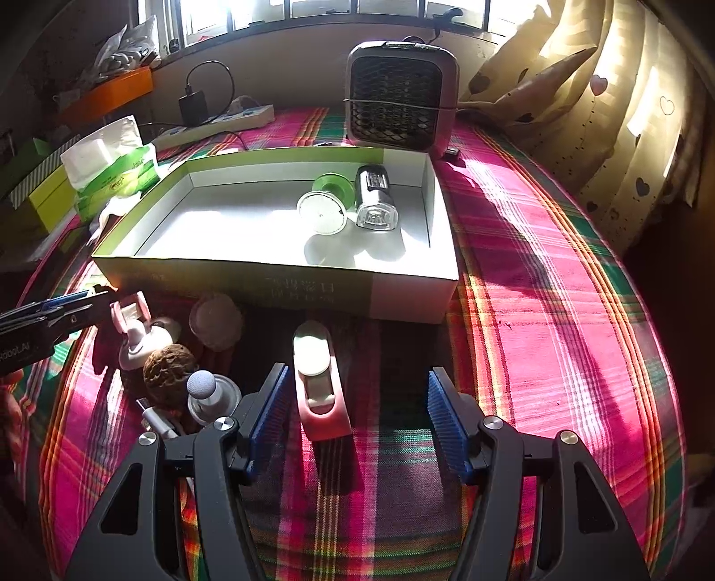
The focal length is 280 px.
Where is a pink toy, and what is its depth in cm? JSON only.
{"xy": [118, 317], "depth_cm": 10.7}
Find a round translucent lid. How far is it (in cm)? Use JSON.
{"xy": [217, 319], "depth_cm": 12.3}
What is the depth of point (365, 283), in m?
0.120
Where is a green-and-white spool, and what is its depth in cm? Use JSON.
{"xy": [323, 208], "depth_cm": 16.9}
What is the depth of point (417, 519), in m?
0.083
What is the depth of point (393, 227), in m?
0.182
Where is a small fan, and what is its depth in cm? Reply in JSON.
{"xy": [401, 94], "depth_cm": 20.8}
